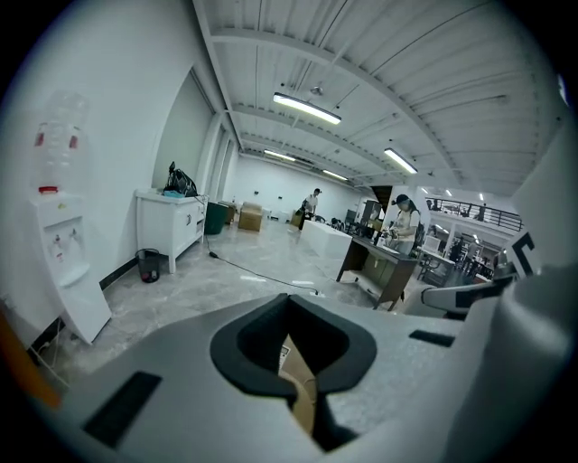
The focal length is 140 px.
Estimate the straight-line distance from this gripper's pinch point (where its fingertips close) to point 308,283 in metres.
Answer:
1.813

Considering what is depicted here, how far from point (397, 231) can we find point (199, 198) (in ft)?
8.653

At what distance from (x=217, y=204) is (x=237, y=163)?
3124mm

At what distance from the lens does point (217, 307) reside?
1000 mm

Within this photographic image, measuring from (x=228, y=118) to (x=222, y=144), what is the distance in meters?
0.749

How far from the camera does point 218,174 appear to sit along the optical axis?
3.502 meters

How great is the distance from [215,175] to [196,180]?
108.2 centimetres

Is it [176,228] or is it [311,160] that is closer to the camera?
[176,228]

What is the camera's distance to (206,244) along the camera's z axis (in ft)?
6.774

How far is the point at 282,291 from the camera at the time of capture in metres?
1.465

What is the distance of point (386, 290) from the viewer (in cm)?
121.1

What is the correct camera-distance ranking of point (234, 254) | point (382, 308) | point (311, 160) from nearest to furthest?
point (382, 308) < point (234, 254) < point (311, 160)

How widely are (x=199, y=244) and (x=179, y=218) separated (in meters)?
0.949

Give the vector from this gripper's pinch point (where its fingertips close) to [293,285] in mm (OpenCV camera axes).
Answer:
(63, 659, 1534)

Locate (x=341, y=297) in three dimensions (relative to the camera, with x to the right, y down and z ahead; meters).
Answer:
(0.696, 0.887, 1.572)

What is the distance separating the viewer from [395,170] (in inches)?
138.03

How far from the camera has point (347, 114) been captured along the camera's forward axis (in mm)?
2030

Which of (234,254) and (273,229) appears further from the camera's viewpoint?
(273,229)

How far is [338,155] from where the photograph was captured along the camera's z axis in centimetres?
418.9

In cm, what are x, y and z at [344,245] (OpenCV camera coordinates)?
(130.4, 38.2, 296.8)

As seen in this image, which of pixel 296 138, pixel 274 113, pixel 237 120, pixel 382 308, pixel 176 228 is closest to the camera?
pixel 176 228

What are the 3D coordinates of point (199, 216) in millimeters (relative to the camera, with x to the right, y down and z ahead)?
(-1228, -170, 1707)

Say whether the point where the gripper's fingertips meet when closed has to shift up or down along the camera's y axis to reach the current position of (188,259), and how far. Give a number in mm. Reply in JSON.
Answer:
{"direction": "down", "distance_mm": 338}

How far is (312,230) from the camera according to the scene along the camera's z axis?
3.570 metres

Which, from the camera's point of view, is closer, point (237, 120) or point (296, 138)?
point (237, 120)

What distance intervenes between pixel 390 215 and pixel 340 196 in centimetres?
202.4

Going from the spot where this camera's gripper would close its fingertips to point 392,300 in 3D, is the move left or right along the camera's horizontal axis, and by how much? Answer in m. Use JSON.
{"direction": "right", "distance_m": 1.294}
